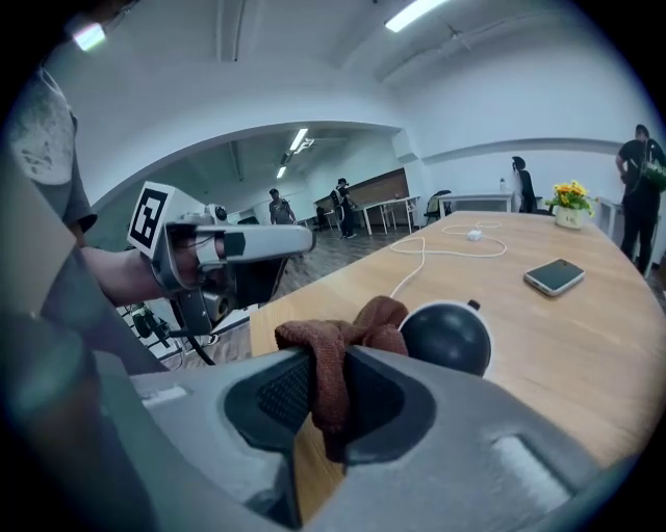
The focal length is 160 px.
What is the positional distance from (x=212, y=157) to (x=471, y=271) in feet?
17.85

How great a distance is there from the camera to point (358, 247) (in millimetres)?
3110

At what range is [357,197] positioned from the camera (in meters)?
4.45

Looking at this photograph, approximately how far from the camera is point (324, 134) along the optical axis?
10.938 ft

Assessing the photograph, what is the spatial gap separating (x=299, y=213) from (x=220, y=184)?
3.04 metres

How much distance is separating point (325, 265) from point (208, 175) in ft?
16.51

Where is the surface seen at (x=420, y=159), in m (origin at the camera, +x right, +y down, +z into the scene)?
(1.652, -2.067, 2.457)

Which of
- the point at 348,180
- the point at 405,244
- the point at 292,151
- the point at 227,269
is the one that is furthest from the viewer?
the point at 348,180

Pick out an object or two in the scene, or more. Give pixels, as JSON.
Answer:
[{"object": "cloth", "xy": [338, 338]}]

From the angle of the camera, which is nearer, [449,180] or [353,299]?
[353,299]

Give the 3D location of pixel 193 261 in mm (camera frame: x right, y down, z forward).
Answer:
(-123, -4, 109)

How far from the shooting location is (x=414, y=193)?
289.4 cm

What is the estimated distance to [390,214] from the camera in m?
3.74

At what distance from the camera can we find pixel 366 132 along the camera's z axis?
3.08 meters

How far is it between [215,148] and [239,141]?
2.166 ft

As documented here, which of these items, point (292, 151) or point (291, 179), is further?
point (291, 179)

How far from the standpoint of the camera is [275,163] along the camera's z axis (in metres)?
4.83

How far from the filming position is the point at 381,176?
11.251 feet
